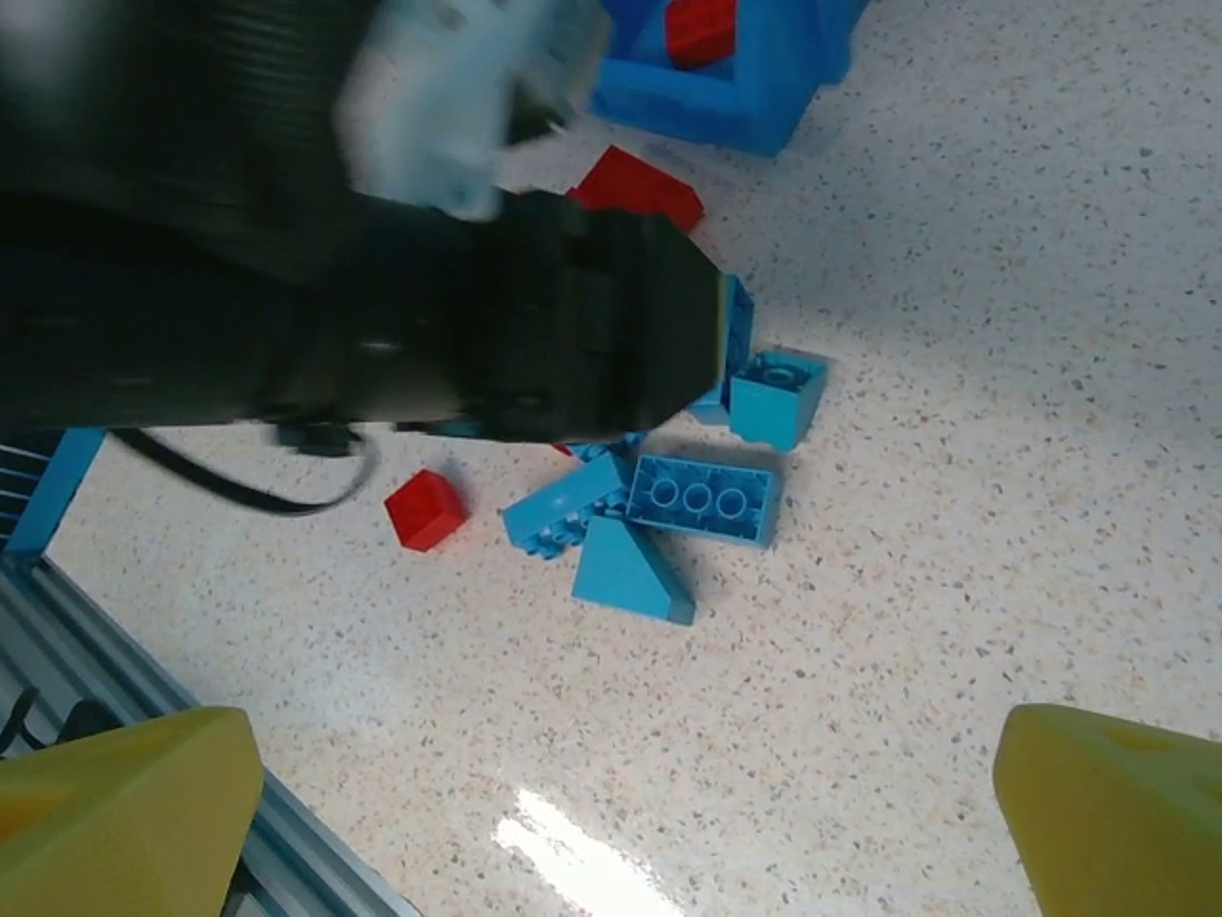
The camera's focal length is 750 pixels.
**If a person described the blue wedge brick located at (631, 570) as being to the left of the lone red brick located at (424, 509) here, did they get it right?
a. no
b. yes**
a

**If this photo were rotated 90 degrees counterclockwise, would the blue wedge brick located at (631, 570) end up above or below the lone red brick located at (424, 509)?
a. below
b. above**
b

